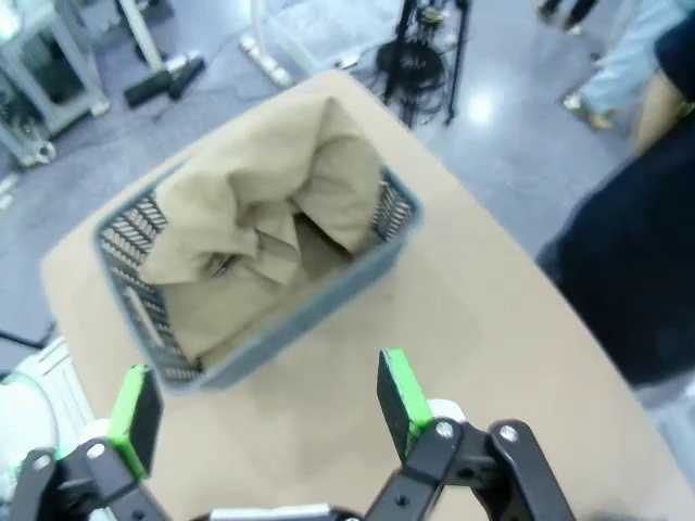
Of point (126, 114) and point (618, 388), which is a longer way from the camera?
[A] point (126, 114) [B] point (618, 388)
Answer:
[A]
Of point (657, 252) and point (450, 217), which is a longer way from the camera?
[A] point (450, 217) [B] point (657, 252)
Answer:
[A]
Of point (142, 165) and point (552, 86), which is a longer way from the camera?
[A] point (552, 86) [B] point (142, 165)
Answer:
[A]
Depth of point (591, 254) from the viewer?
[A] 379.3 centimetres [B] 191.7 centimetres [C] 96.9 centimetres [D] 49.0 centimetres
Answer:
[D]
